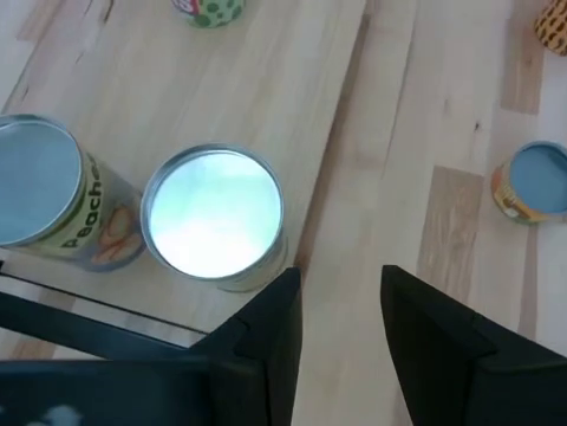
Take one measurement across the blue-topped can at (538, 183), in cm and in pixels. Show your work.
True size ≈ 6.2 cm
Edges: (521, 148), (555, 216)
Size in the image = √((555 - 521)² + (216 - 148)²) = 76 px
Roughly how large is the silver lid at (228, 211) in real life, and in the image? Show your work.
True size ≈ 6.6 cm
Edges: (142, 211), (282, 211)
Size in the image = 282 - 142 = 140 px
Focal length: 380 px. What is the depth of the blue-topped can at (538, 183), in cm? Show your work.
Depth = focal length · true size / size in the image = 380 · 6.2 / 76 = 31.0 cm
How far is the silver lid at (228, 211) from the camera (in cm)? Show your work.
Depth = focal length · true size / size in the image = 380 · 6.6 / 140 = 17.9 cm
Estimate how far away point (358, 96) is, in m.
0.362
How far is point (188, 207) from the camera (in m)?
0.184
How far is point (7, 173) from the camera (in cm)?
18.6
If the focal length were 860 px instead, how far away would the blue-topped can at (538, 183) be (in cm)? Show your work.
Depth = focal length · true size / size in the image = 860 · 6.2 / 76 = 70.2 cm
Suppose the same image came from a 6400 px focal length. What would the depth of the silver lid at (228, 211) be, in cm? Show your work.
Depth = focal length · true size / size in the image = 6400 · 6.6 / 140 = 301.7 cm
